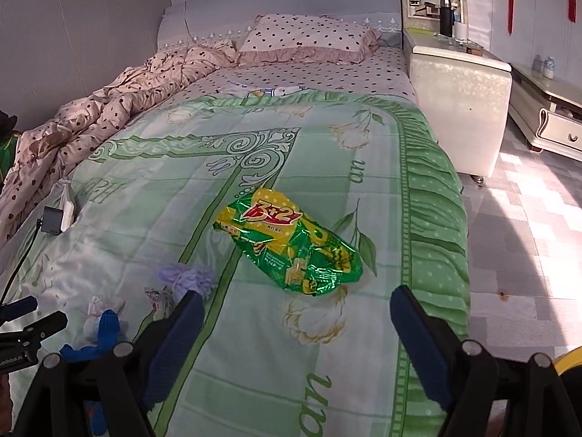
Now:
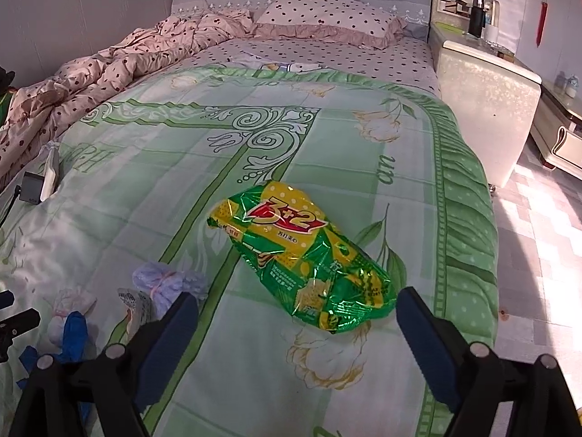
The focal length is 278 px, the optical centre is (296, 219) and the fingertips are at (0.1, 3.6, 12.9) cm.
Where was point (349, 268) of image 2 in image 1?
[323, 246]
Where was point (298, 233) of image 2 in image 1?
[282, 225]
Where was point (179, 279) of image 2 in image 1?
[194, 271]
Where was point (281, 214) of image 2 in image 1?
[268, 212]
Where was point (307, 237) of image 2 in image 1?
[289, 227]
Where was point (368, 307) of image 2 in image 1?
[339, 271]
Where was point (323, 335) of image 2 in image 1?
[310, 302]
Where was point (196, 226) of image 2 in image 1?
[204, 235]
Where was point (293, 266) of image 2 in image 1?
[281, 251]
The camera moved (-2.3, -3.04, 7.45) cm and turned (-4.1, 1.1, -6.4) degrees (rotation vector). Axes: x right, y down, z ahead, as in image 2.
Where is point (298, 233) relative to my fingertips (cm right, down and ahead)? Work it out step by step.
In image 1: (282, 225)
Lens distortion: small
Without the rotation = (282, 225) rotated by (4.1, -1.1, 6.4) degrees = (277, 203)
Shift in y = 203 - 233 = -30 px
Pixels from centre = 203 - 219 = -16 px
Depth = (focal length · move down - pixels from centre · move ahead) / shift = (278 · (-3.04) - (-16) · 7.45) / (-30) = (-845.12 - (-119.2)) / (-30) = -725.92 / (-30) = 24.2 cm
Right of the camera = (x - centre x) · depth / focal length = (298 - 296) · 24.2 / 278 = 0.2 cm
Down from the camera = (y - centre y) · depth / focal length = (233 - 219) · 24.2 / 278 = 1.2 cm
From the fingertips = (right, down, depth) - fingertips = (0.2, 1.2, 24.2) - (0.1, 3.6, 12.9) = (0.1, -2.4, 11.3) cm
Is that point where the fingertips would close? no
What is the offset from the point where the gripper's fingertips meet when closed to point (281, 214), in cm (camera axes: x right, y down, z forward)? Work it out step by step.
In image 1: (268, 212)
Lens distortion: small
Without the rotation = (268, 212) rotated by (4.1, -1.1, 6.4) degrees = (265, 189)
Shift in y = 189 - 214 = -25 px
Pixels from centre = 189 - 219 = -30 px
Depth = (focal length · move down - pixels from centre · move ahead) / shift = (278 · (-3.04) - (-30) · 7.45) / (-25) = (-845.12 - (-223.5)) / (-25) = -621.62 / (-25) = 24.9 cm
Right of the camera = (x - centre x) · depth / focal length = (281 - 296) · 24.9 / 278 = -1.3 cm
Down from the camera = (y - centre y) · depth / focal length = (214 - 219) · 24.9 / 278 = -0.4 cm
From the fingertips = (right, down, depth) - fingertips = (-1.3, -0.4, 24.9) - (0.1, 3.6, 12.9) = (-1.4, -4.0, 12.0) cm
Is that point where the fingertips would close? no
